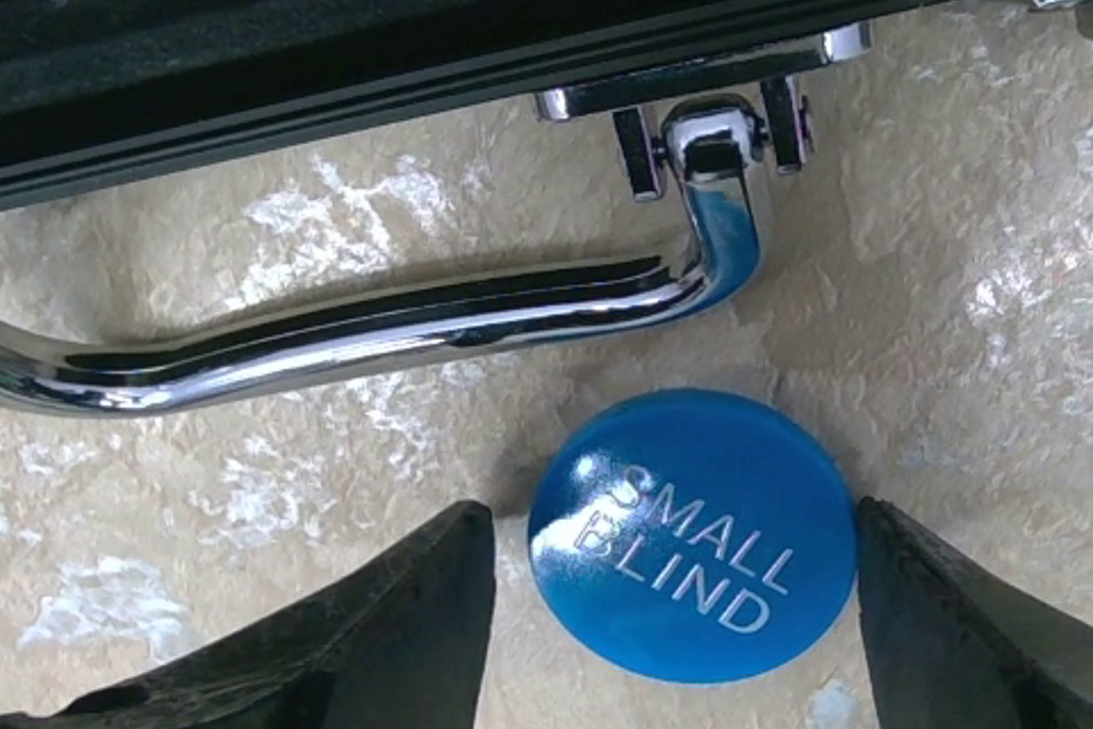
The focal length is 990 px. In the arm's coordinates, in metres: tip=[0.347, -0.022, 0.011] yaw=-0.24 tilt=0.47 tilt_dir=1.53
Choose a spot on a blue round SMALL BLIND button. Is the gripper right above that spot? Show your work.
Blue round SMALL BLIND button: pixel (693, 529)
Going straight down, the gripper lands at: (675, 534)
Gap right in the picture: about 0.002 m
Gap up in the picture: about 0.003 m
Picture right, in the arm's axes = (cos(yaw), sin(yaw)) = (cos(-0.24), sin(-0.24)) = (0.971, -0.238)
Picture up, in the arm's axes = (-sin(yaw), cos(yaw)) = (0.238, 0.971)
Move = gap right * picture right + gap up * picture up = 0.002 * (0.971, -0.238) + 0.003 * (0.238, 0.971) = (0.003, 0.002) m
Goal = tip + move = (0.347, -0.022) + (0.003, 0.002) = (0.350, -0.020) m
Length of the move = sqrt(0.003^2 + 0.002^2) = 0.004 m
Lined up (within 0.02 m)? 0.004 < 0.02, so yes
